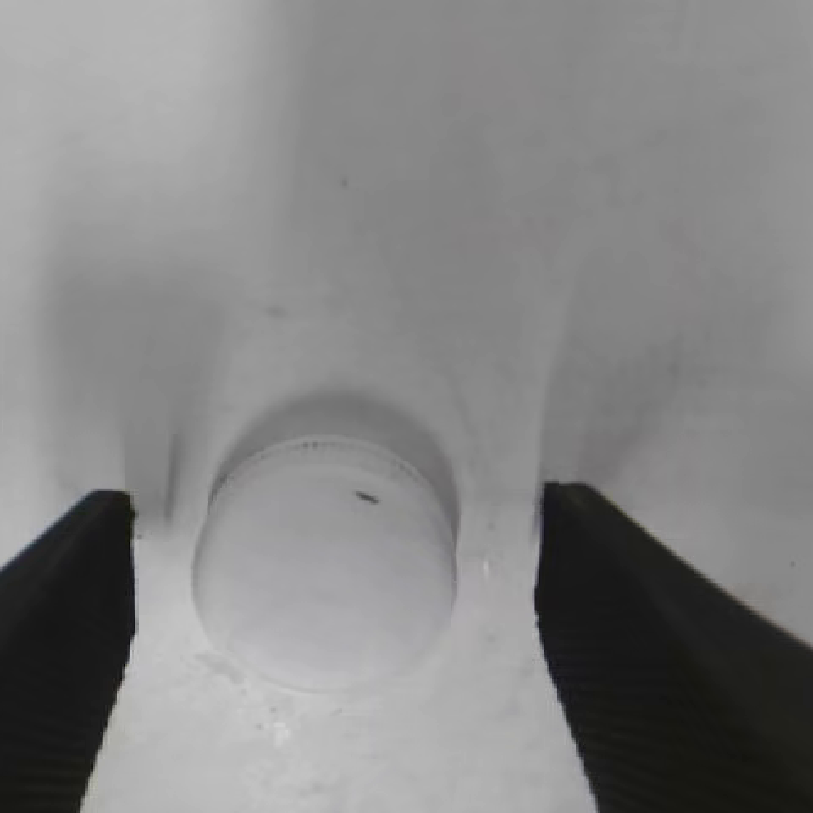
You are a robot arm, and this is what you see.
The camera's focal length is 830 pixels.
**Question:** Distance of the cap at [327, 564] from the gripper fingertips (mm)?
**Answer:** 4mm.

